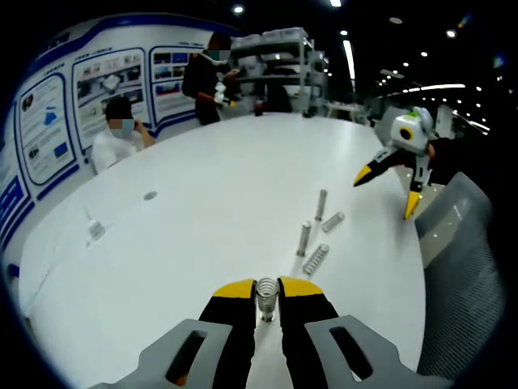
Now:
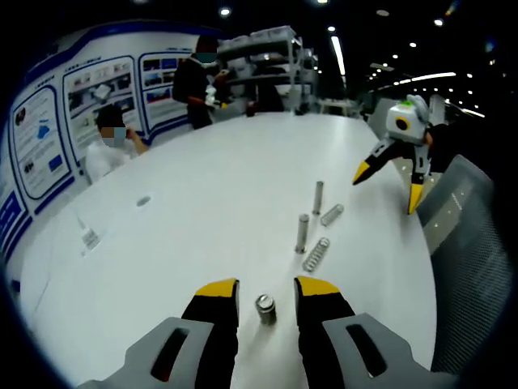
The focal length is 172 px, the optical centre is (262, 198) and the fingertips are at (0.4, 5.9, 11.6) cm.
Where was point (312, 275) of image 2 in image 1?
[308, 277]
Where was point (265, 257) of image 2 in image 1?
[268, 259]
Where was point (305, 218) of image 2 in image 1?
[308, 224]
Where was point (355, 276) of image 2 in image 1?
[350, 283]
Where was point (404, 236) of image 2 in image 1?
[399, 243]
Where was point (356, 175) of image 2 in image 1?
[357, 177]
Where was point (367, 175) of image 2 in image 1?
[368, 178]
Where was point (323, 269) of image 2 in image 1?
[320, 273]
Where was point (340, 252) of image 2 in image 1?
[338, 258]
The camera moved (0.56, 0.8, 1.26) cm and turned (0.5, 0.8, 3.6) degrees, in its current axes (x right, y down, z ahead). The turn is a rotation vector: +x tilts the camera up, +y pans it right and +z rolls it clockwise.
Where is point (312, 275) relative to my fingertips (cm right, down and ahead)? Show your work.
Same point in image 1: (308, 277)
Lens distortion: small
Corrected for the turn = (308, 277) rotated by (-0.5, -0.8, -3.6) degrees = (311, 276)
Shift in x = 311 - 312 = -1 px, too small to triangulate
Depth by eye ≈ 18.8 cm
Right of the camera ≈ 6.0 cm
Down from the camera ≈ 9.3 cm
Offset = (right, down, depth) - fingertips = (6.0, 9.3, 18.8) - (0.4, 5.9, 11.6) = (5.6, 3.4, 7.2) cm
If I closed now, would that point be between the fingertips? no
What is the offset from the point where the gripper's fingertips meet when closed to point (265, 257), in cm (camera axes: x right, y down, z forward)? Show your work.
Same point in image 1: (268, 259)
Lens distortion: small
Corrected for the turn = (268, 259) rotated by (-0.5, -0.8, -3.6) degrees = (269, 260)
Shift in x = 269 - 265 = 4 px, too small to triangulate
Depth by eye ≈ 21.7 cm
Right of the camera ≈ 0.5 cm
Down from the camera ≈ 7.7 cm
Offset = (right, down, depth) - fingertips = (0.5, 7.7, 21.7) - (0.4, 5.9, 11.6) = (0.1, 1.8, 10.1) cm
If I closed now, would that point be between the fingertips? no
